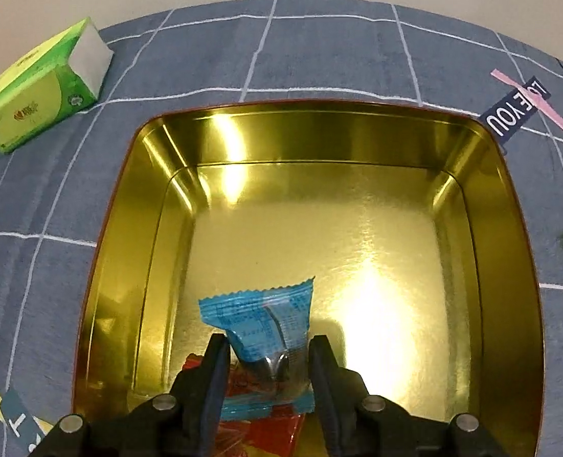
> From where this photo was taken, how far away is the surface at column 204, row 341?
0.140 metres.
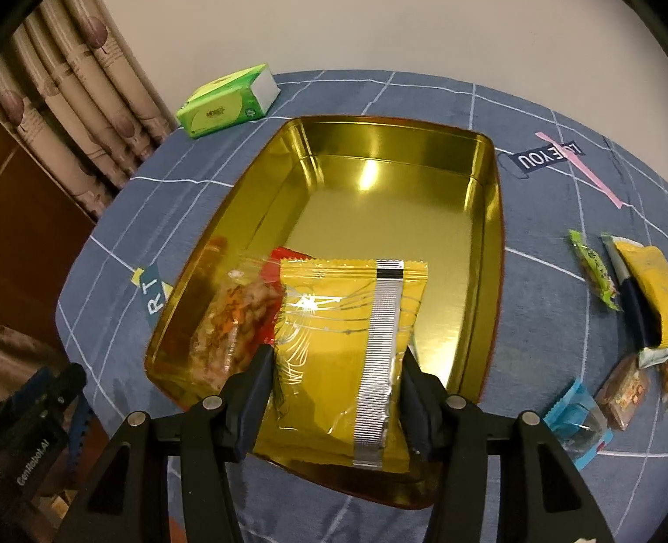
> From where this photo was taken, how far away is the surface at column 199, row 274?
0.163 metres.
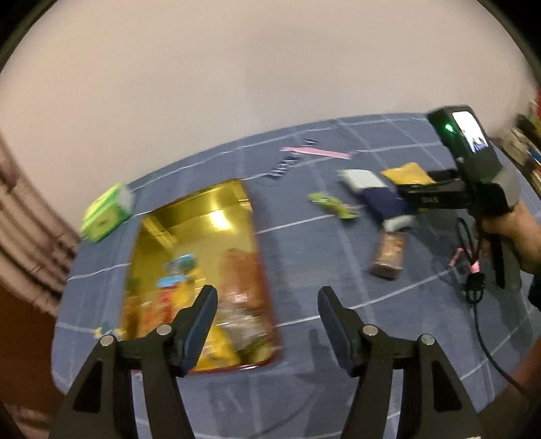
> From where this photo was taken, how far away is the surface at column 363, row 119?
0.407 metres.
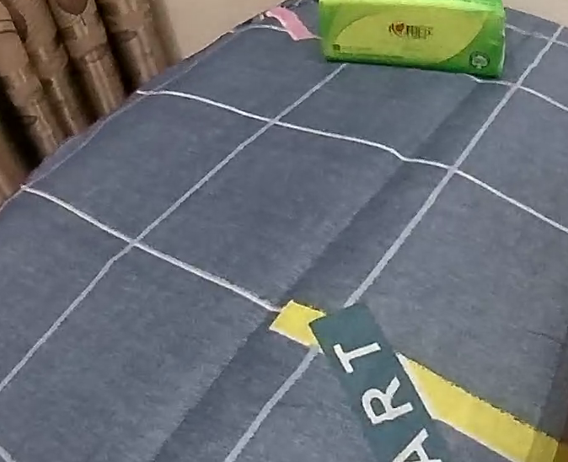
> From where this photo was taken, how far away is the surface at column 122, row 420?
0.198 metres.
